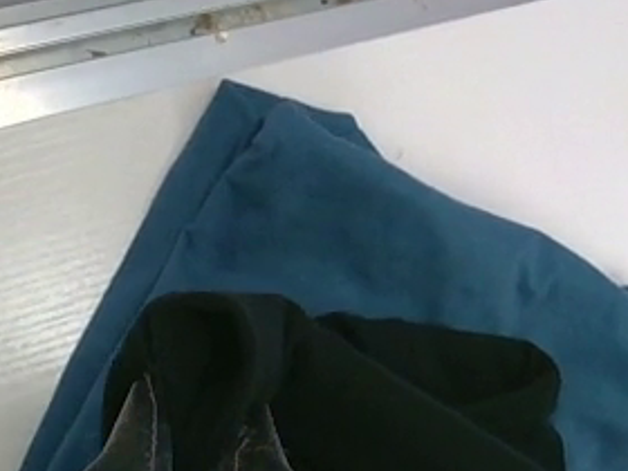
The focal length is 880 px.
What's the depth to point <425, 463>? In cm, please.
17.9 cm
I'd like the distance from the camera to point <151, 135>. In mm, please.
325 mm
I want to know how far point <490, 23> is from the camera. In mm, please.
390 mm
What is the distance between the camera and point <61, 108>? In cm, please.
33.0 cm
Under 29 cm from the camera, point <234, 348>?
Yes
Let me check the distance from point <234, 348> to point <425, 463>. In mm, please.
63 mm
